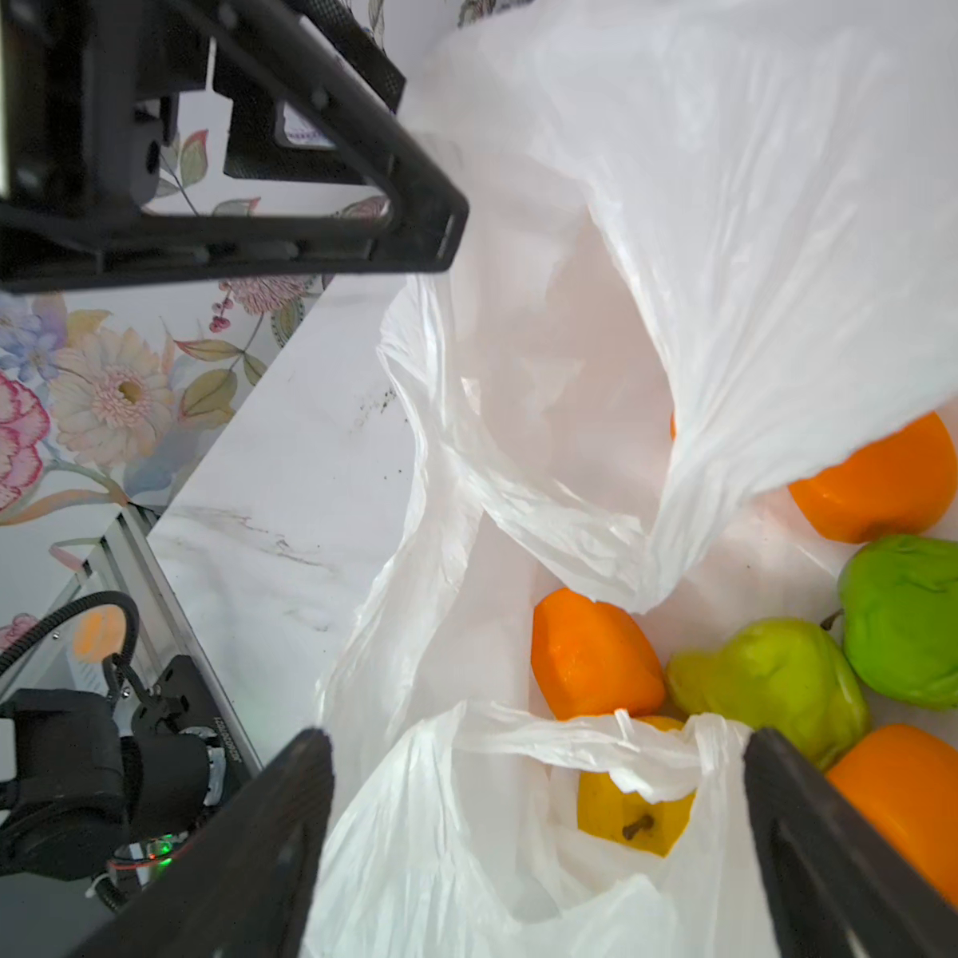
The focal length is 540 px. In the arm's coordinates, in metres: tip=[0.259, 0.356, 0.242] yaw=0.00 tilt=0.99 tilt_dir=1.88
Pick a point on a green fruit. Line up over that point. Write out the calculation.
Green fruit: pixel (936, 613)
Where the gripper would land: (659, 744)
Offset right in the picture ~ 0.103 m
Offset up in the picture ~ 0.042 m
Picture right, in the arm's axes = (cos(yaw), sin(yaw)) = (cos(0.00), sin(0.00)) = (1.000, 0.000)
Picture up, in the arm's axes = (-sin(yaw), cos(yaw)) = (0.000, 1.000)
Move = offset right * picture right + offset up * picture up = 0.103 * (1.000, 0.000) + 0.042 * (0.000, 1.000) = (0.103, 0.042) m
Goal = tip + move = (0.259, 0.356) + (0.103, 0.042) = (0.362, 0.398) m
Length of the move = sqrt(0.103**2 + 0.042**2) = 0.111 m
Already lined up (within 0.02 m)? 0.111 >= 0.02, so no
